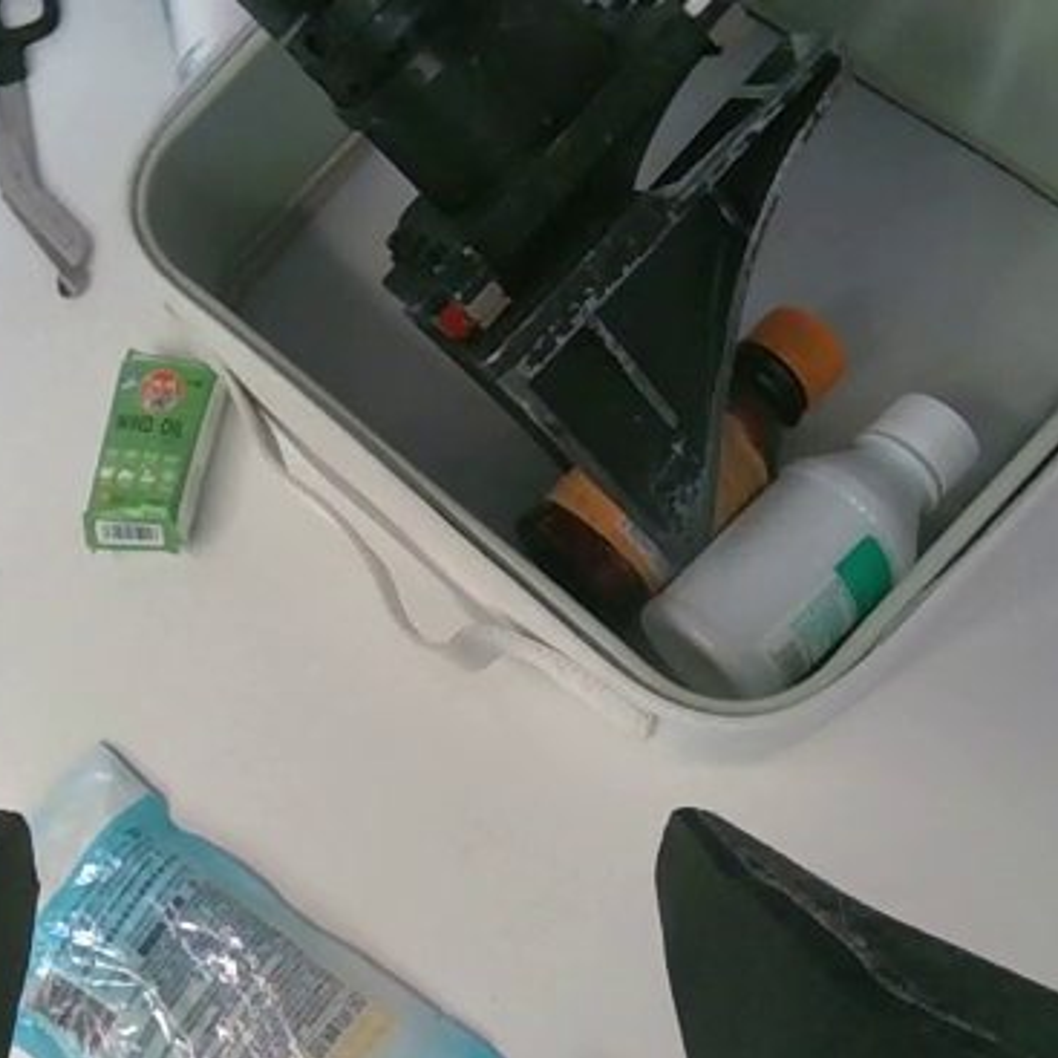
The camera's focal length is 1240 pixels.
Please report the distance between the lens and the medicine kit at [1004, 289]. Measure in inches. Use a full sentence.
The medicine kit at [1004, 289] lies at roughly 15.0in from the camera.
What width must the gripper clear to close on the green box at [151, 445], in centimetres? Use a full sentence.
The green box at [151, 445] has a width of 3.7cm.
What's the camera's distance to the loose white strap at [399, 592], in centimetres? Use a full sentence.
The distance between the lens and the loose white strap at [399, 592] is 40.5cm.
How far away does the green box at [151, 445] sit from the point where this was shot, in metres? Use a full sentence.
The green box at [151, 445] has a depth from the camera of 0.412m.
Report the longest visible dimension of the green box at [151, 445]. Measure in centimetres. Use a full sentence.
End to end, the green box at [151, 445] spans about 6.8cm.
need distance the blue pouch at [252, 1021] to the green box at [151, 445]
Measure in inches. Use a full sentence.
Going straight from the blue pouch at [252, 1021] to the green box at [151, 445] covers 7.4in.
